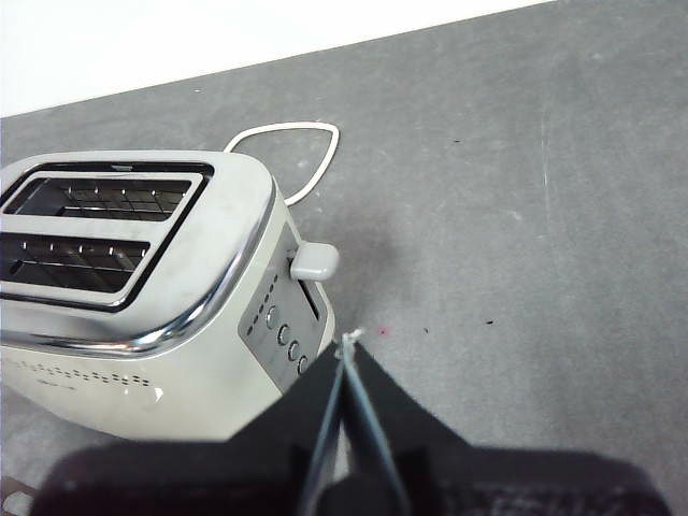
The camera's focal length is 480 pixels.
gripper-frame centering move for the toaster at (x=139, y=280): 114 mm left; 34 mm down
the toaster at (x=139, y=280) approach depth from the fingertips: 124 mm
